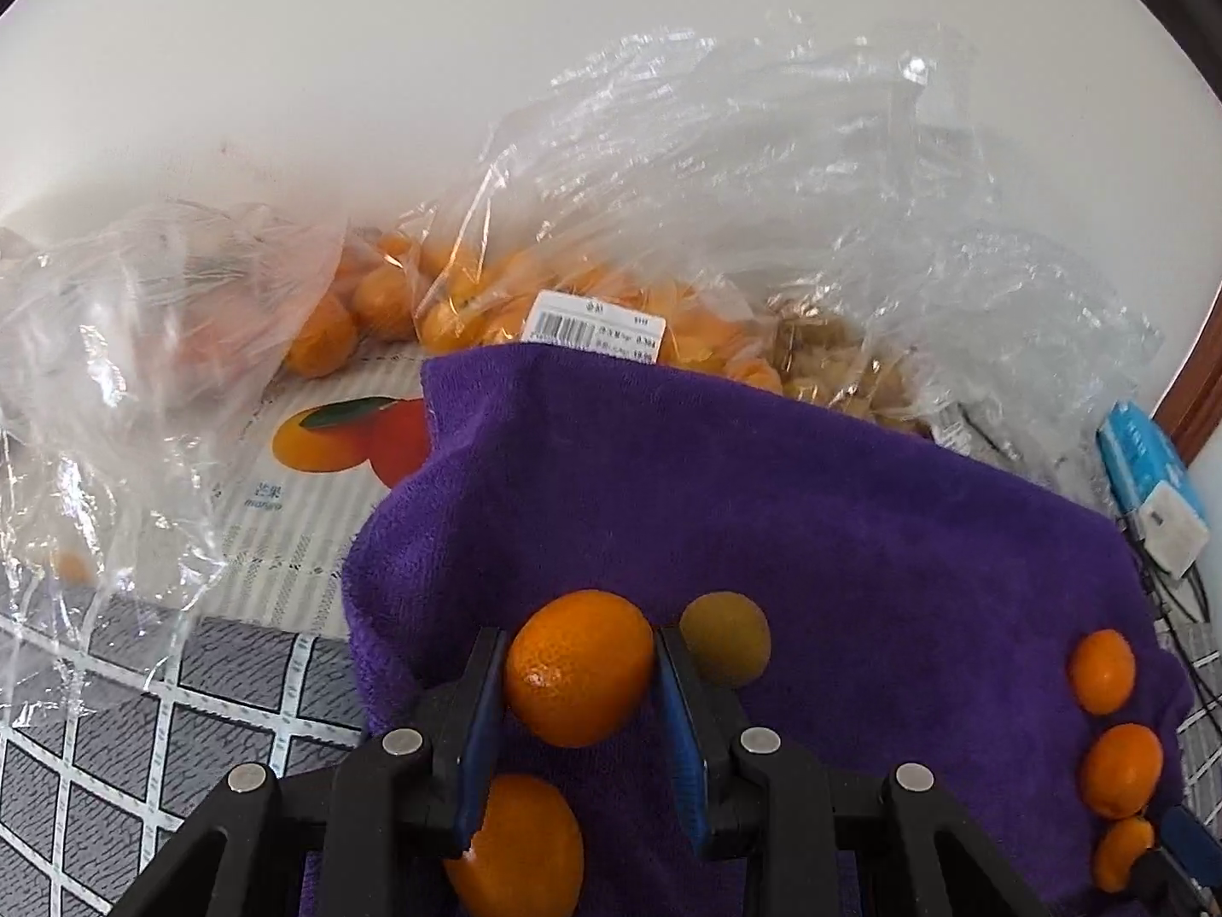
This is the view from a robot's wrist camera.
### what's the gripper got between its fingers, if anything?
a small orange citrus fruit

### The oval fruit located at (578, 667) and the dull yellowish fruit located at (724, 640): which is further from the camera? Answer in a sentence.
Of the oval fruit located at (578, 667) and the dull yellowish fruit located at (724, 640), the one with the larger depth is the dull yellowish fruit.

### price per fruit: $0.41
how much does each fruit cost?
each fruit costs $0.41.

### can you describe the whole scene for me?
a purple towel is spread over a patterned surface, with several orange fruits and one duller brownish-yellow one around it. behind it are clear plastic bags with more orange fruit inside, one with a barcode label, next to a printed picture of mangoes. a two-fingered black gripper reaches in from the bottom.

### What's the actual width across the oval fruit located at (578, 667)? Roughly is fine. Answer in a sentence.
The oval fruit located at (578, 667) has a width of 30 mm.

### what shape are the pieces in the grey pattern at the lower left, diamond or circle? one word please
diamond

